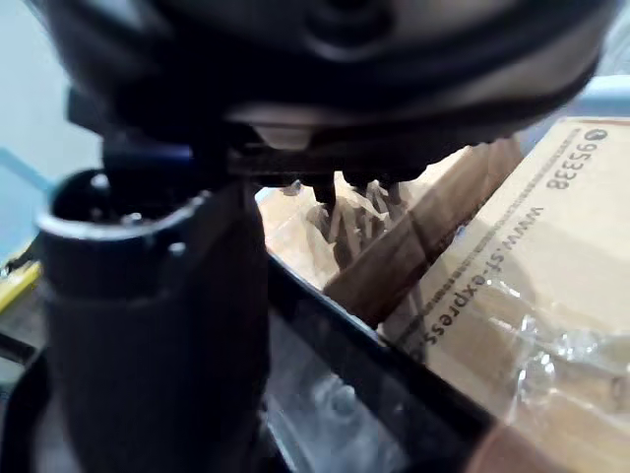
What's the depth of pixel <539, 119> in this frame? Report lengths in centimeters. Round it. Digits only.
6
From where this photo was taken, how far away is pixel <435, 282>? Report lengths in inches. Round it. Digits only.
5
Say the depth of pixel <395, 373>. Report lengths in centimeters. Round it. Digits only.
7
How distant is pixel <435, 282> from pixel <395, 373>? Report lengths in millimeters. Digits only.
78
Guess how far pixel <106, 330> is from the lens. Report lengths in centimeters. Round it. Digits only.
5
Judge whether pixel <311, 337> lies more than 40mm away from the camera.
Yep.
